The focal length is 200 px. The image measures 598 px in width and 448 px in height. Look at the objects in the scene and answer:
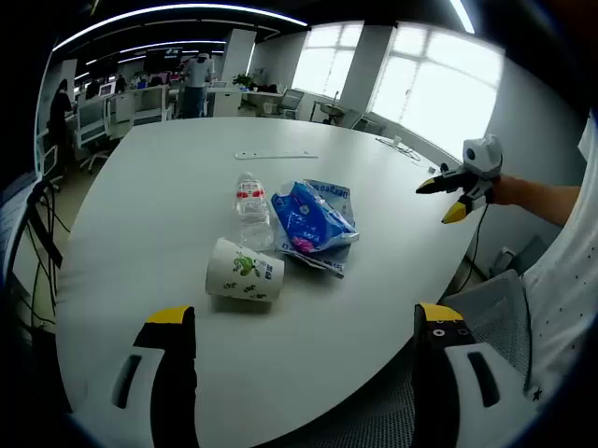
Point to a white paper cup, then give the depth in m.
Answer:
(246, 271), 0.196 m

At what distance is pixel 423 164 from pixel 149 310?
170.5 cm

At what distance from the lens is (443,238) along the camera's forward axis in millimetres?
479

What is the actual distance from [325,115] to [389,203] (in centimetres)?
308.9

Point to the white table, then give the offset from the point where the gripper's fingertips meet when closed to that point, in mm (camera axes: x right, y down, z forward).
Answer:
(160, 196), offset (-295, -102, 199)

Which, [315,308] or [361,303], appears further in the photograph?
[361,303]

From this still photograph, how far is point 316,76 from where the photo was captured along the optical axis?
3325 millimetres

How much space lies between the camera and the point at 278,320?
217 mm

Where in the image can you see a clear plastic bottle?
(249, 211)

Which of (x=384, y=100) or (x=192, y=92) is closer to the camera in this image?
(x=192, y=92)

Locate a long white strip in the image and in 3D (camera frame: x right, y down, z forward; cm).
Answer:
(276, 155), at (-9.1, -21.1, 59.9)

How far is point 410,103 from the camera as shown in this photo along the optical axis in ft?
6.727

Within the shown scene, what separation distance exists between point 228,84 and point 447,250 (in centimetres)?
486.2

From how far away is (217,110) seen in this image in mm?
2518

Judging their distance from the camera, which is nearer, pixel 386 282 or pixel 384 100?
pixel 386 282

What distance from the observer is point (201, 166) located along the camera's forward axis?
0.448 m

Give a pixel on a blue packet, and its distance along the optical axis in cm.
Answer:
(313, 219), 30.1 cm

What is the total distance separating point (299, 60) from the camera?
11.590ft

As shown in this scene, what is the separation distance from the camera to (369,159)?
2.824 ft

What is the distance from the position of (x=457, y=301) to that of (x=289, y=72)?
5437 mm

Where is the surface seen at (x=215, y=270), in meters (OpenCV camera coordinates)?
(-0.093, 0.050, 0.185)

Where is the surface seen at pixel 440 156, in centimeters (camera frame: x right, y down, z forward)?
(168.4, -81.1, 191.9)
